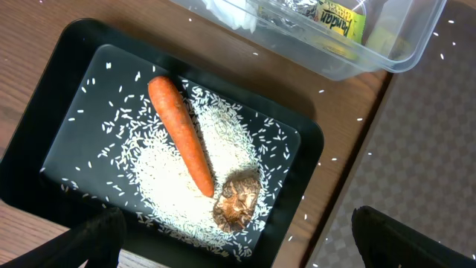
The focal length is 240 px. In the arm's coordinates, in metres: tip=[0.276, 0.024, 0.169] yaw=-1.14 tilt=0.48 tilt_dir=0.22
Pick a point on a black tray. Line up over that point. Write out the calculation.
Black tray: pixel (30, 193)
Going straight down, the gripper lands at: (220, 167)
Offset right in the image ≈ -0.191 m
Offset up in the image ≈ -0.026 m
Image right, in the arm's axes = (cos(yaw), sin(yaw)) = (cos(-1.14), sin(-1.14)) = (0.418, -0.909)
Image up, in the arm's axes = (-sin(yaw), cos(yaw)) = (0.909, 0.418)
Move = offset right × image right + offset up × image up = -0.191 × (0.418, -0.909) + (-0.026) × (0.909, 0.418) = (-0.103, 0.163) m
Goal = tip + move = (0.276, 0.024) + (-0.103, 0.163) = (0.173, 0.187) m
Length of the move = √((-0.103)² + 0.163²) = 0.193 m
Lined up already (within 0.02 m)? 0.193 ≥ 0.02, so no
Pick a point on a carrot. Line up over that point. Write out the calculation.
Carrot: pixel (166, 99)
Going straight down, the gripper lands at: (220, 167)
Offset right in the image ≈ -0.056 m
Offset up in the image ≈ 0.070 m
Image right, in the arm's axes = (cos(yaw), sin(yaw)) = (cos(-1.14), sin(-1.14)) = (0.418, -0.909)
Image up, in the arm's axes = (-sin(yaw), cos(yaw)) = (0.909, 0.418)
Move = offset right × image right + offset up × image up = -0.056 × (0.418, -0.909) + 0.070 × (0.909, 0.418) = (0.040, 0.080) m
Goal = tip + move = (0.276, 0.024) + (0.040, 0.080) = (0.316, 0.104) m
Length of the move = √(0.040² + 0.080²) = 0.089 m
Lined up already (within 0.02 m)? 0.089 ≥ 0.02, so no
